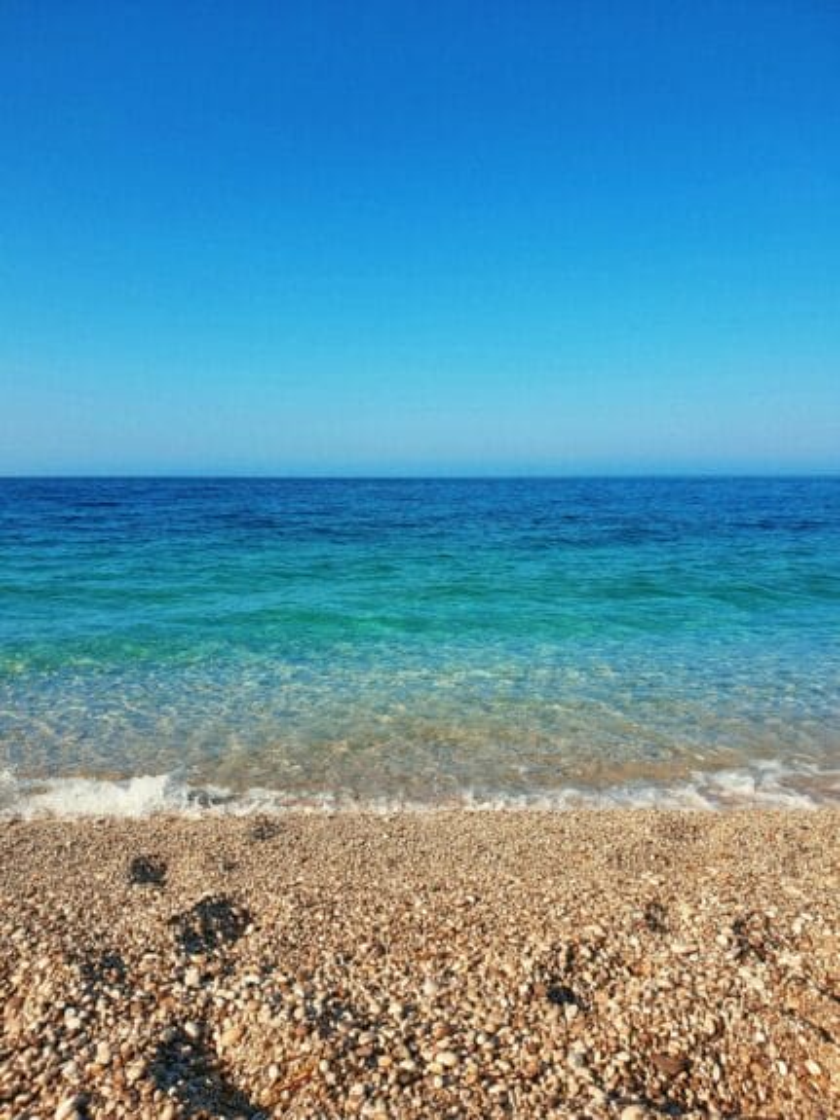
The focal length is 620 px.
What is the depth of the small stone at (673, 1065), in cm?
293.0
